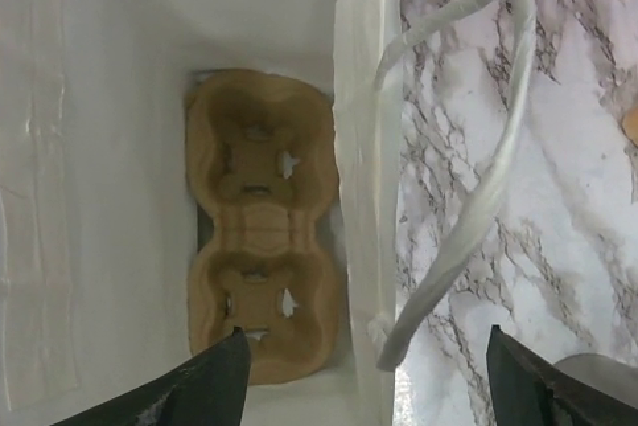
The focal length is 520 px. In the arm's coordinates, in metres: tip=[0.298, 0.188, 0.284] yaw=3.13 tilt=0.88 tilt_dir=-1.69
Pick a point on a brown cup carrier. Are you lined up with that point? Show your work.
Brown cup carrier: at (262, 171)
Spot straight below the gripper: (340, 307)
Gap right in the picture ≈ -0.058 m
Gap up in the picture ≈ 0.103 m
Picture right, in the arm's axes = (cos(yaw), sin(yaw)) = (cos(3.13), sin(3.13)) = (-1.000, 0.012)
Picture up, in the arm's axes = (-sin(yaw), cos(yaw)) = (-0.012, -1.000)
Move = gap right × picture right + gap up × picture up = -0.058 × (-1.000, 0.012) + 0.103 × (-0.012, -1.000) = (0.057, -0.104) m
Target = tip + move = (0.298, 0.188) + (0.057, -0.104) = (0.355, 0.084) m
Length of the move = √(0.057² + (-0.104)²) = 0.119 m
Lined up (within 0.02 m)? 0.119 ≥ 0.02, so no
